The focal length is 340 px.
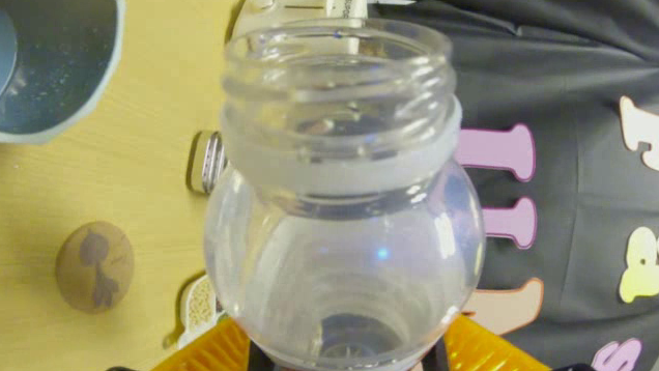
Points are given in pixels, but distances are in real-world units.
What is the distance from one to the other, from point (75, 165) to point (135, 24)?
5.92 inches

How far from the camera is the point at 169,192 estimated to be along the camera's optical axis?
32.7cm

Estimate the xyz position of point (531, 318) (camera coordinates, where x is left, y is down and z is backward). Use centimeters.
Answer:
(-44.9, 35.5, -61.8)

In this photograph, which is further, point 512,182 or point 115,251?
point 512,182

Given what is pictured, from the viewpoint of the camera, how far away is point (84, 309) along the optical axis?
21.3 centimetres

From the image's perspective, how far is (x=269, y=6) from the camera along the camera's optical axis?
14.47 inches

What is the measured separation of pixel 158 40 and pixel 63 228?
21.4 cm

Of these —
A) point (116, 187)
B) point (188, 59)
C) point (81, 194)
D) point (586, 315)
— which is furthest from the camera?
point (586, 315)

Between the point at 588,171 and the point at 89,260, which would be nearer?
the point at 89,260

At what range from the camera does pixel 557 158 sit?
2.232 ft

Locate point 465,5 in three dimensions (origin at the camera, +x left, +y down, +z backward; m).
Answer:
(-0.362, -0.557, -0.743)

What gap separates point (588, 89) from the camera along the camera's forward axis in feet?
2.29

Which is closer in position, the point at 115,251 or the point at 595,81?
the point at 115,251

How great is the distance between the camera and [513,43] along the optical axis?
75.5 centimetres

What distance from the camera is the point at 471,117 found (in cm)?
73.5

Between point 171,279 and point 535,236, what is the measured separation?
709 millimetres

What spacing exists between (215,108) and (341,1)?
0.712ft

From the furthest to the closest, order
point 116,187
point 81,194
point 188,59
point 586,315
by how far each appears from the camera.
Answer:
point 586,315 → point 188,59 → point 116,187 → point 81,194

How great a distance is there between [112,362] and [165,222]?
0.593 ft

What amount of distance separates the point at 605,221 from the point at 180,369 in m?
0.90

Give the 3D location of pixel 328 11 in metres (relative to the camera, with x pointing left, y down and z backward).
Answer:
(0.004, -0.238, -0.358)

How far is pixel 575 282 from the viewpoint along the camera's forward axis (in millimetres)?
614

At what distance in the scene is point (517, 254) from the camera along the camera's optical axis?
0.65m
